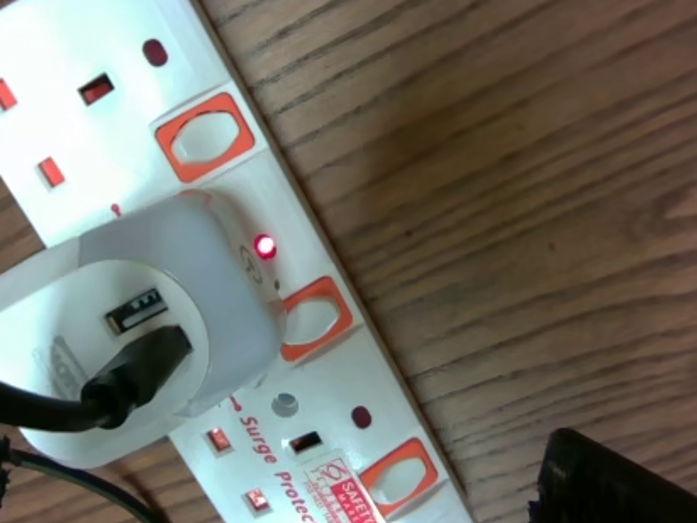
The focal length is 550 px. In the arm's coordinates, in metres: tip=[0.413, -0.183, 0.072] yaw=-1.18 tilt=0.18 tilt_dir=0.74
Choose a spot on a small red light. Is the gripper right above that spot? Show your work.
Small red light: pixel (267, 247)
Spot straight below the gripper: (290, 332)
Error right in the picture ~ -0.006 m
Error up in the picture ~ 0.023 m
Picture right, in the arm's axes = (cos(yaw), sin(yaw)) = (cos(-1.18), sin(-1.18)) = (0.381, -0.925)
Picture up, in the arm's axes = (-sin(yaw), cos(yaw)) = (0.925, 0.381)
Move = error right * picture right + error up * picture up = -0.006 * (0.381, -0.925) + 0.023 * (0.925, 0.381) = (0.019, 0.014) m
New position = tip + move = (0.413, -0.183) + (0.019, 0.014) = (0.432, -0.169) m
Length of the move = sqrt(0.019**2 + 0.014**2) = 0.024 m
Lined up (within 0.02 m)? 0.024 >= 0.02, so no
